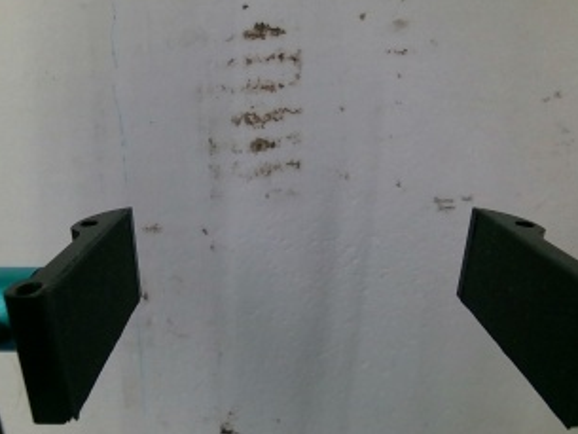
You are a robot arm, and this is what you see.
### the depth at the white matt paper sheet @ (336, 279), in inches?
7.1

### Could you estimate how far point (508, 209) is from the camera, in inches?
7.0

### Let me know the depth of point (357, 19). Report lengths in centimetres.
16.6

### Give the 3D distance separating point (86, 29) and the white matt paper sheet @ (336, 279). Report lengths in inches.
5.9

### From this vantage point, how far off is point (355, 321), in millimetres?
184

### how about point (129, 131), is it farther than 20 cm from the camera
Nope.

